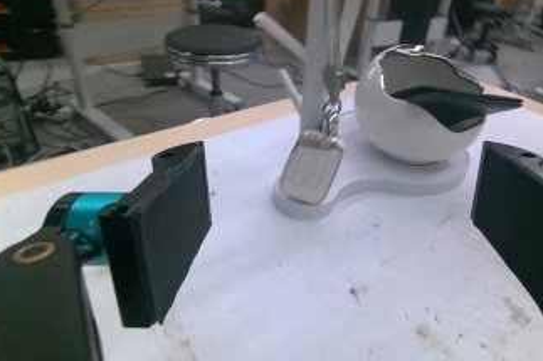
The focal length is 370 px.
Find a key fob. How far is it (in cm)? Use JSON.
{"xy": [318, 151], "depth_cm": 30.4}
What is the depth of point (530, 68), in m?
2.92
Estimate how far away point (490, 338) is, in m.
0.24
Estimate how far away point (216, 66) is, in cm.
111.0
